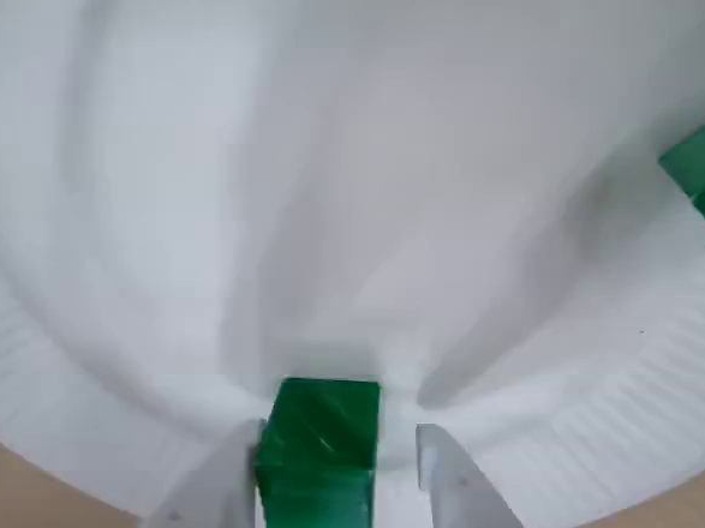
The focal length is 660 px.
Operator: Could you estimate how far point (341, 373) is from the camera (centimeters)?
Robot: 14.1 centimeters
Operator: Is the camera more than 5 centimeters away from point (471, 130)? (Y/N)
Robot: Y
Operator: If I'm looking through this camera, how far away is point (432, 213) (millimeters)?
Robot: 118 millimeters
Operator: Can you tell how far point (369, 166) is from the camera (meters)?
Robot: 0.113 meters
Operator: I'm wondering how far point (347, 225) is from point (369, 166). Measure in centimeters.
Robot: 1.3 centimeters
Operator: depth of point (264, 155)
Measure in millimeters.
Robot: 114 millimeters
